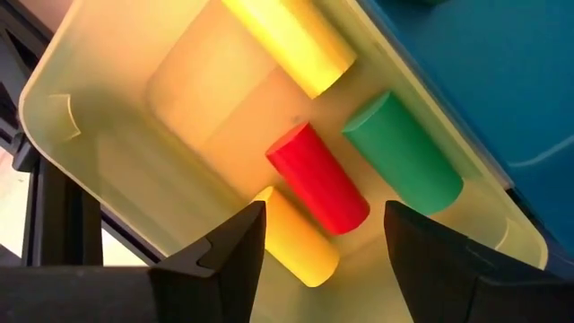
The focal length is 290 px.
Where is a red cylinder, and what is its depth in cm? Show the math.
Location: (300, 156)
Edge pixels: (299, 197), (339, 166)
Size in pixels = sqrt((339 - 299)^2 + (197 - 166)^2) = 51 px
True size: about 2.7 cm
Distance from the camera = focal length * true size / size in pixels = 290 * 2.7 / 51 = 15.4 cm
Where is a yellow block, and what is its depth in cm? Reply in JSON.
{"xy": [293, 31], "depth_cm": 12.3}
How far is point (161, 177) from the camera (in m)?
0.160
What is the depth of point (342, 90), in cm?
15.8
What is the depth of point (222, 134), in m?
0.178
